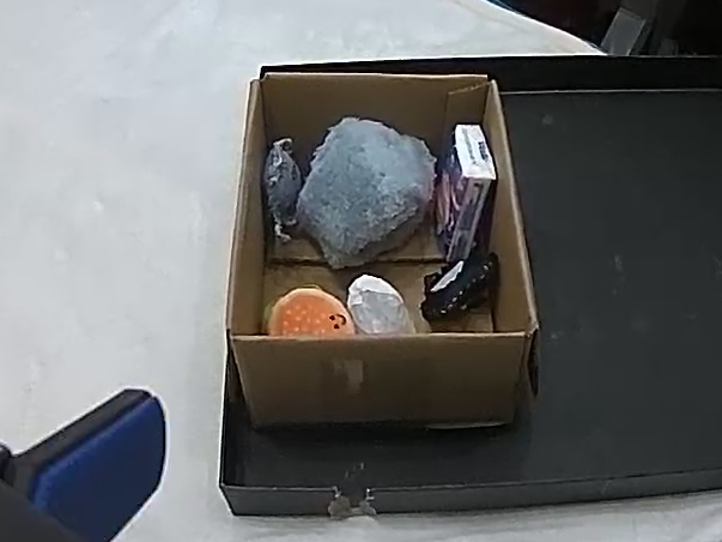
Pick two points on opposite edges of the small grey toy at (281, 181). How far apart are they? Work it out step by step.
Actual size ≈ 5.5 cm
Edges: (281, 139), (281, 234)
Apparent size = 234 - 139 = 95 px
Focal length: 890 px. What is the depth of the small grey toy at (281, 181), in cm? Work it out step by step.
Distance from the camera = focal length · actual size / apparent size = 890 · 5.5 / 95 = 51.5 cm
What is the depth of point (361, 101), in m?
0.523
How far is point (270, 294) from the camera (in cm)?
50.6
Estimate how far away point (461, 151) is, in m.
0.497
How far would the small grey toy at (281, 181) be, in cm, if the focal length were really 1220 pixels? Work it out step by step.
Distance from the camera = focal length · actual size / apparent size = 1220 · 5.5 / 95 = 70.6 cm
